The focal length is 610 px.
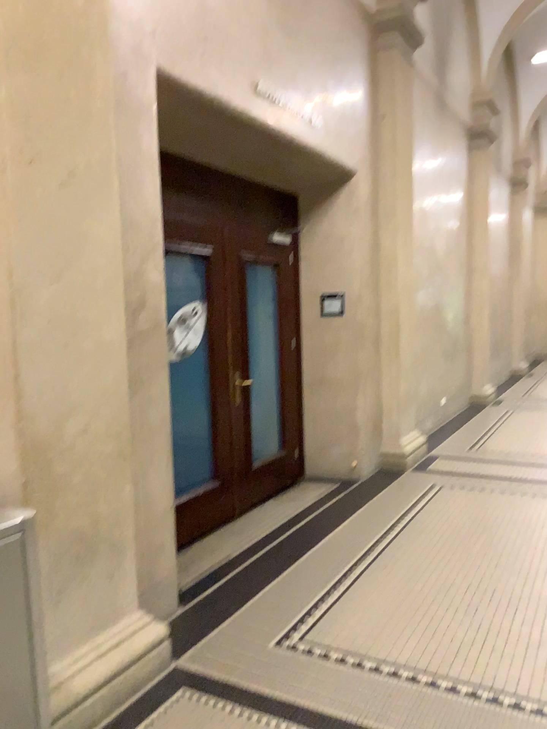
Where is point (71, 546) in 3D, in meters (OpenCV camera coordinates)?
(-0.77, 0.70, 2.30)

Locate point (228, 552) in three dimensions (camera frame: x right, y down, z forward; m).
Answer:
(-0.30, 1.21, 3.89)

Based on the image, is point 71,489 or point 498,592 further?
point 498,592

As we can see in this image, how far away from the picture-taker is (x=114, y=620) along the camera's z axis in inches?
98.3

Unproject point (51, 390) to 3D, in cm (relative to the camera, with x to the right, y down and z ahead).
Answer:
(-80, 10, 219)

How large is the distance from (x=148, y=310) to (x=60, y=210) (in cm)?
81

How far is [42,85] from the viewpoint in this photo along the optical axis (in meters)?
2.16

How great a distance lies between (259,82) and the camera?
3865mm

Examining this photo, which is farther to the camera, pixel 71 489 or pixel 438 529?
pixel 438 529

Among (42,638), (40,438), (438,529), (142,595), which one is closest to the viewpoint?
(42,638)

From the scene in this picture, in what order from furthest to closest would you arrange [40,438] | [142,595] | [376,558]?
[376,558], [142,595], [40,438]

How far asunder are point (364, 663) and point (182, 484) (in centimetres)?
185

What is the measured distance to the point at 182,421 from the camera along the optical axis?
13.3 ft

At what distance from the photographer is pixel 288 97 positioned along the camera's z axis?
4234 millimetres

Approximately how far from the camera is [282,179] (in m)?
4.91

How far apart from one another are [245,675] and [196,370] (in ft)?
6.91

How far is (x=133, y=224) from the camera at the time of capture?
9.30 ft

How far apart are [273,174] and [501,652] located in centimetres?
356

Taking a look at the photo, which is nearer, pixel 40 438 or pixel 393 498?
pixel 40 438

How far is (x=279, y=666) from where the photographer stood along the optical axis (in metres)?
2.61

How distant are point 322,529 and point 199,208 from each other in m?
2.40

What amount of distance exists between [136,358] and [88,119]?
1.05 metres

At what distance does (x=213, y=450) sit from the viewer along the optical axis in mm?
4414
